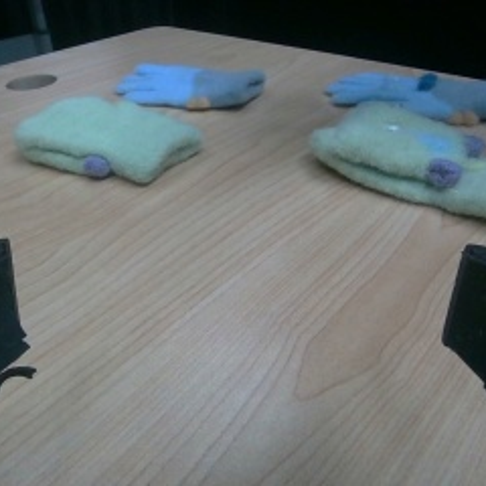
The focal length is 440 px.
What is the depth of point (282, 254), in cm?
20.3
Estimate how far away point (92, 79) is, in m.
0.431
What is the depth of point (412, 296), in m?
0.178
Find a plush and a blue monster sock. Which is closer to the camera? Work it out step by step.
Plush: at (399, 152), depth ~ 23.0 cm
Blue monster sock: at (179, 86), depth ~ 37.0 cm
Comparison: 23.0 < 37.0
Closer: plush
